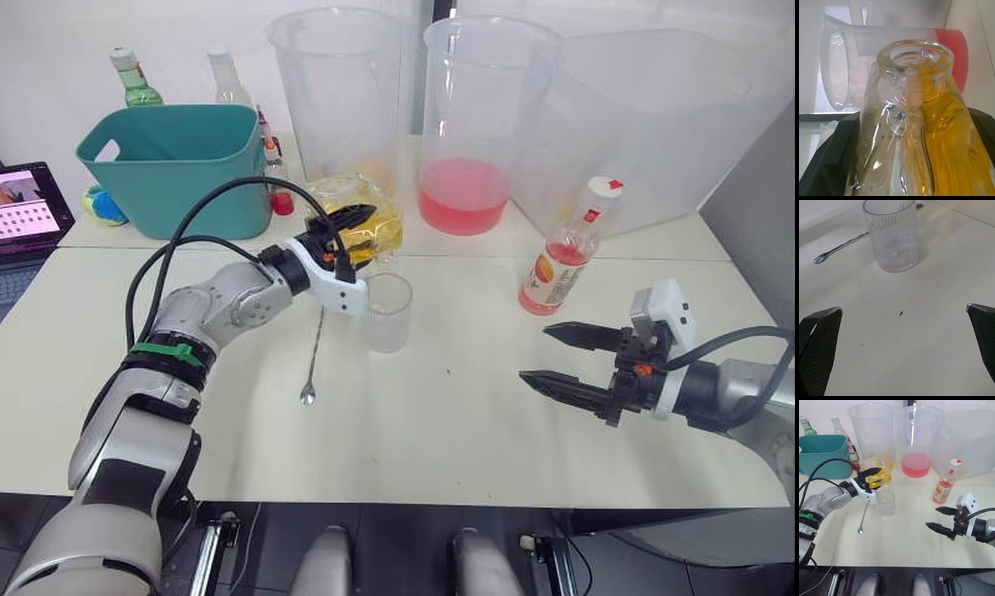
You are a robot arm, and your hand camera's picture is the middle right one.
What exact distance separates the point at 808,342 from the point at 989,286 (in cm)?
24.7

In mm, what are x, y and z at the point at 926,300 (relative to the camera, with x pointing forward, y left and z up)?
(253, -39, -3)

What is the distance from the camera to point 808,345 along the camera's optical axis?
6.2 centimetres

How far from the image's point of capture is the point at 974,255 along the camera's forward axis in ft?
0.97

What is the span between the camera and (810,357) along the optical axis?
63mm

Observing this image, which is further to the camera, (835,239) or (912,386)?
(835,239)

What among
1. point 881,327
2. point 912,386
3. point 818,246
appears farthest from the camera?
point 818,246

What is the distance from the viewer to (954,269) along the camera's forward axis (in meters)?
0.28

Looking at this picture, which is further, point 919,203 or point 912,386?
point 919,203

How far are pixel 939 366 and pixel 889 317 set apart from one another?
85 millimetres

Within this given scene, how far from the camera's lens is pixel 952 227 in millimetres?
346

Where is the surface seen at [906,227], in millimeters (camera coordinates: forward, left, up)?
(242, -12, 92)

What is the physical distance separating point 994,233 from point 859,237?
9.54 inches

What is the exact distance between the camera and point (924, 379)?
7.35 inches

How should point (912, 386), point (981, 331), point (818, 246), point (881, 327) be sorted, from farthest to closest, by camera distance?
point (818, 246), point (881, 327), point (912, 386), point (981, 331)

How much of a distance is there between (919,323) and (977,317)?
5.41 inches

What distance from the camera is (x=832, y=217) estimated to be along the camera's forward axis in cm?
42.5

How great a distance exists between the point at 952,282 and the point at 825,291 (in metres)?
0.19

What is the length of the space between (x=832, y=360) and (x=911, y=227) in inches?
8.21

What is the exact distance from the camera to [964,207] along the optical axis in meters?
0.39

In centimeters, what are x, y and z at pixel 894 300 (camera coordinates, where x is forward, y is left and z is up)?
(25.9, 0.4, -0.4)

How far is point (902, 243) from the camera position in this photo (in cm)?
25.4

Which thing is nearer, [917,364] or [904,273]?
[917,364]
